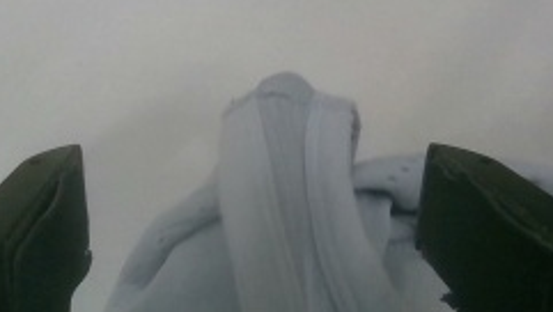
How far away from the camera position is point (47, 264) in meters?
0.07

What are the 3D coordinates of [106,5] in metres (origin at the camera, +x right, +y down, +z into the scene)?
(-0.083, -0.074, 0.233)

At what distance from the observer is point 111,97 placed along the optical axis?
0.704 feet

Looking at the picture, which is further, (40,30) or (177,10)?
(177,10)

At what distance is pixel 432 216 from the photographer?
9.7 cm

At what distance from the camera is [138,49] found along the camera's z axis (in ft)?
0.75

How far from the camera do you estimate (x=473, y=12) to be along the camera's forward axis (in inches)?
12.14

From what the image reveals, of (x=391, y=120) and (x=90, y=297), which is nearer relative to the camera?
(x=90, y=297)

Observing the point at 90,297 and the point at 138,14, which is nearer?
the point at 90,297

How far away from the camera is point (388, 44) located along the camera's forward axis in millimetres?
278

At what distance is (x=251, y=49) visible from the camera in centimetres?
24.9

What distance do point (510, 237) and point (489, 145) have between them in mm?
204

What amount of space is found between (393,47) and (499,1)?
0.290ft

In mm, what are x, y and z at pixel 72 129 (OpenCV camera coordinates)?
(-87, -11, 203)

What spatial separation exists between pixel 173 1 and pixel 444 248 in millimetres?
198

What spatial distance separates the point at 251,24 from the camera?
0.26 meters

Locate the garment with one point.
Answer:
(283, 216)
